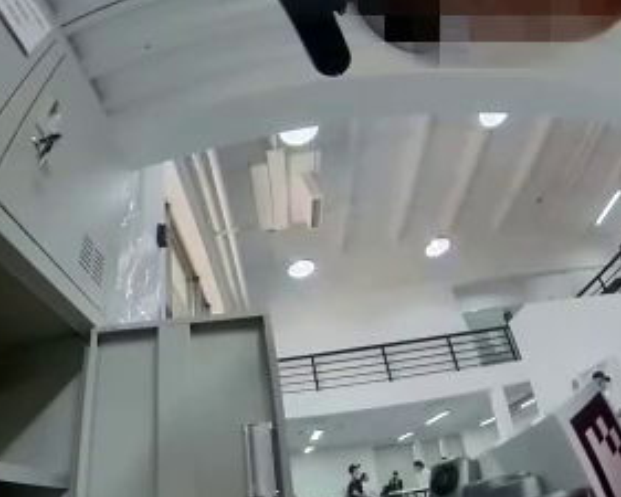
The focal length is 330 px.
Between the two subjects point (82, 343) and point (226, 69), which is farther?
point (226, 69)

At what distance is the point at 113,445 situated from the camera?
30.3 cm

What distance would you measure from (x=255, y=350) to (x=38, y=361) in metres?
0.360

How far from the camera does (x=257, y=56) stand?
167.0 cm

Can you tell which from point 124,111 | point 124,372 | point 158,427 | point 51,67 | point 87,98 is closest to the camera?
point 158,427

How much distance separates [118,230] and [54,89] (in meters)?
0.270

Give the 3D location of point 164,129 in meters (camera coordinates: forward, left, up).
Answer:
(1.541, 0.641, 0.604)

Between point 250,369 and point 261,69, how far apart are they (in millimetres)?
1688

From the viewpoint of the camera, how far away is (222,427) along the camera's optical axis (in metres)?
0.350

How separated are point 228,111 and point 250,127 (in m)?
0.134

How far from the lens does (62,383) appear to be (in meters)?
0.370

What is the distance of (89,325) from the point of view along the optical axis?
1.267 feet

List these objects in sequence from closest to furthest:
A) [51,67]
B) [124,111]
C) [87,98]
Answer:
[51,67], [87,98], [124,111]

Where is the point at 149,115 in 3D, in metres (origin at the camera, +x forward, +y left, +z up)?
(1.556, 0.724, 0.695)

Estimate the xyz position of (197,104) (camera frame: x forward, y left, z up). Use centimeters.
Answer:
(157.8, 48.1, 70.7)

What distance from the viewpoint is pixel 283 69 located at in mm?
1718

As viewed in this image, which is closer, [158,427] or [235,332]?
[158,427]

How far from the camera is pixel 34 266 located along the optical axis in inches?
11.28

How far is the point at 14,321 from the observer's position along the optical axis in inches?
13.63

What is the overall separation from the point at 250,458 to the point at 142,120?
1662 millimetres

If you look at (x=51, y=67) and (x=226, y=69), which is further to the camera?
(x=226, y=69)

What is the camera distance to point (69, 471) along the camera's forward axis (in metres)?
0.288

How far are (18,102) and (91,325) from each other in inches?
12.61
